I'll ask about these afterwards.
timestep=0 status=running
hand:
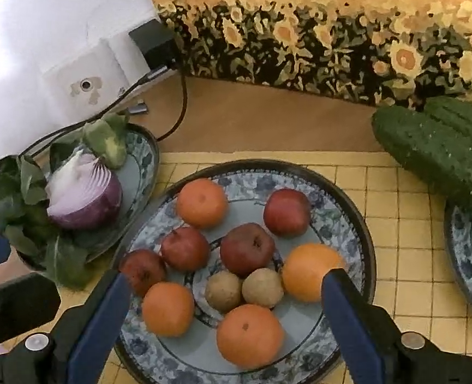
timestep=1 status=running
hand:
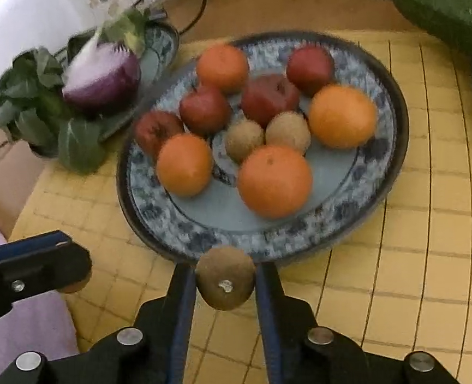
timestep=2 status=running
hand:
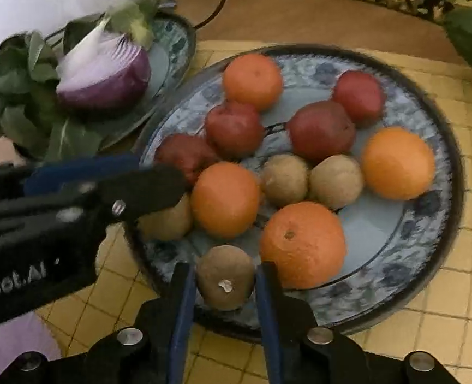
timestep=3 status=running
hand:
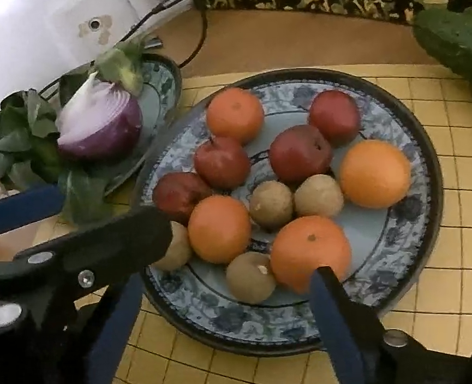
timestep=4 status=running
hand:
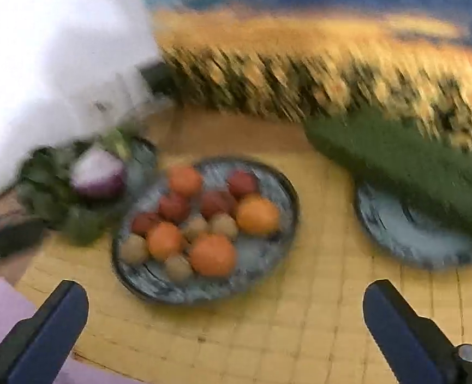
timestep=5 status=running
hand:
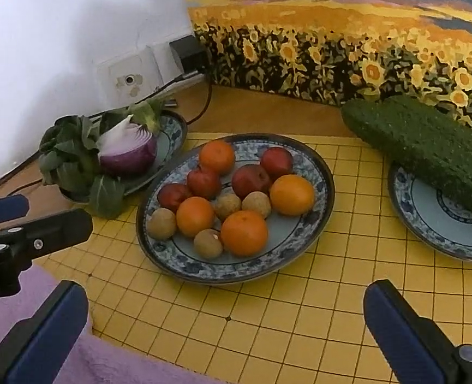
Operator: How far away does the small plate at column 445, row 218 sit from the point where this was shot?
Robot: From where the picture was taken, the small plate at column 445, row 218 is about 9 inches away.
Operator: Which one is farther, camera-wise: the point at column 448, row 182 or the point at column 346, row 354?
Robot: Checking the point at column 448, row 182 against the point at column 346, row 354, the farther from the camera turns out to be the point at column 448, row 182.
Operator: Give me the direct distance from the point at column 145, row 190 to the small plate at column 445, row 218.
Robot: From the point at column 145, row 190 to the small plate at column 445, row 218 it is 11 inches.
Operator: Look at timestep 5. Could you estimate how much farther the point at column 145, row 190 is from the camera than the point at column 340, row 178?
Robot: The distance from the camera to the point at column 145, row 190 exceeds that to the point at column 340, row 178 by 2 inches.
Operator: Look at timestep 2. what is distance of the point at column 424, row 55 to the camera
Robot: The photo places the point at column 424, row 55 at a depth of 8 inches.
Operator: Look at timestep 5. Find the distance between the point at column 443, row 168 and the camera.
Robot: The scene depth at the point at column 443, row 168 is 9 inches.
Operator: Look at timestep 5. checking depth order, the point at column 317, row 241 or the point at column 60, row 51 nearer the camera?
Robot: Measured from the camera, the closer of the point at column 317, row 241 and the point at column 60, row 51 is the point at column 317, row 241.
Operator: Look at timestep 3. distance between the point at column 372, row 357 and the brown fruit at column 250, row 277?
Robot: In the real scene, the point at column 372, row 357 and the brown fruit at column 250, row 277 are separated by 3 inches, point to point.
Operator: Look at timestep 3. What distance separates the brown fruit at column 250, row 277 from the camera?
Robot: The brown fruit at column 250, row 277 appears at a camera distance of 6 inches.
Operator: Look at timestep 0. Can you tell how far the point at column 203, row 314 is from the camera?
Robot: Measured from the camera, the point at column 203, row 314 is 8 inches away.
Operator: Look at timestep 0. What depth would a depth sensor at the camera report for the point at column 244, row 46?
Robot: Along the camera's viewing axis, the point at column 244, row 46 is 13 inches out.
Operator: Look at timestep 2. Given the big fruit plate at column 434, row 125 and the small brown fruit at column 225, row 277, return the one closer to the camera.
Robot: Of the two, the big fruit plate at column 434, row 125 and the small brown fruit at column 225, row 277, the one nearest the camera is the small brown fruit.
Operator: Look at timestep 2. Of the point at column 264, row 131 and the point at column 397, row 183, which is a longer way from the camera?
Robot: Of the point at column 264, row 131 and the point at column 397, row 183, the camera is farther from the point at column 264, row 131.
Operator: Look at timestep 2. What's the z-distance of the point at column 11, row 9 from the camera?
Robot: Seen from the camera, the point at column 11, row 9 lies at a depth of 11 inches.
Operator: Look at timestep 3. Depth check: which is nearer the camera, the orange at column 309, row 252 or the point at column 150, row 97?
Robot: When the orange at column 309, row 252 and the point at column 150, row 97 are compared by distance to the camera, the closer is the orange at column 309, row 252.
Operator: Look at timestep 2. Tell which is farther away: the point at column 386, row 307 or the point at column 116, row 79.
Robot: Of the two, the point at column 386, row 307 and the point at column 116, row 79, the farther is the point at column 116, row 79.
